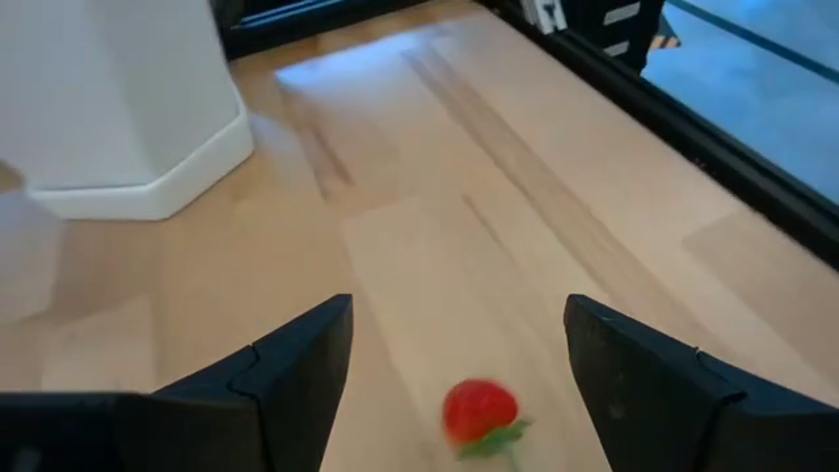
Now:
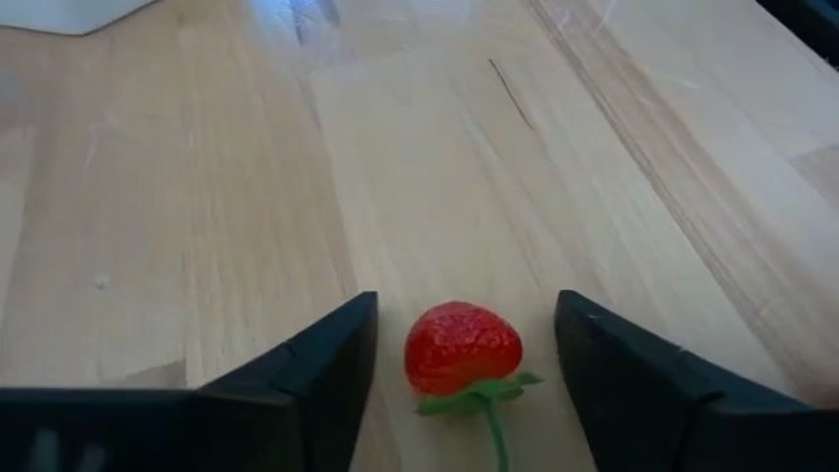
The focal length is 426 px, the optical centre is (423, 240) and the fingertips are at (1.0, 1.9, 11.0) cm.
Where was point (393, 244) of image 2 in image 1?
[418, 339]
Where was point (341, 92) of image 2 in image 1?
[362, 234]
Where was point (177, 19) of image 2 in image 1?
[233, 197]
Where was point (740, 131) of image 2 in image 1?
[639, 217]
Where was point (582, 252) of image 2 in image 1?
[548, 326]
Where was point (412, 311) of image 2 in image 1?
[440, 388]
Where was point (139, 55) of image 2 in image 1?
[210, 227]
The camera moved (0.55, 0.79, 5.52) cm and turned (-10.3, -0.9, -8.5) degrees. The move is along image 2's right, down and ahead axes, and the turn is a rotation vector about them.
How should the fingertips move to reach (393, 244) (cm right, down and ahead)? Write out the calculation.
Same point in image 1: (418, 339)
Lens distortion: small
Corrected for the turn = (418, 339) rotated by (10.3, 0.9, 8.5) degrees = (416, 260)
Disparity in x = 416 - 393 = 23 px
Pixels from centre = 416 - 423 = -7 px
Depth = (focal length * move right - pixels from centre * move ahead) / disparity = (426 * 0.55 - (-7) * 5.52) / 23 = (234.3 - (-38.64)) / 23 = 272.94 / 23 = 11.9 cm
Right of the camera = (x - centre x) * depth / focal length = (393 - 423) * 11.9 / 426 = -0.8 cm
Down from the camera = (y - centre y) * depth / focal length = (244 - 240) * 11.9 / 426 = 0.1 cm
Offset = (right, down, depth) - fingertips = (-0.8, 0.1, 11.9) - (1.0, 1.9, 11.0) = (-1.8, -1.8, 0.9) cm
If I closed now, would that point be between the fingertips? maybe
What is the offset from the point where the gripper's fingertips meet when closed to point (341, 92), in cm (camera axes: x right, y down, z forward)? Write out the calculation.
Same point in image 1: (362, 234)
Lens distortion: small
Corrected for the turn = (362, 234) rotated by (10.3, 0.9, 8.5) degrees = (375, 148)
Disparity in y = 148 - 92 = 56 px
Pixels from centre = 148 - 240 = -92 px
Depth = (focal length * move down - pixels from centre * move ahead) / disparity = (426 * 0.79 - (-92) * 5.52) / 56 = (336.54 - (-507.84)) / 56 = 844.38 / 56 = 15.1 cm
Right of the camera = (x - centre x) * depth / focal length = (341 - 423) * 15.1 / 426 = -2.9 cm
Down from the camera = (y - centre y) * depth / focal length = (92 - 240) * 15.1 / 426 = -5.2 cm
Offset = (right, down, depth) - fingertips = (-2.9, -5.2, 15.1) - (1.0, 1.9, 11.0) = (-3.9, -7.1, 4.1) cm
If I closed now, would that point be between the fingertips? no
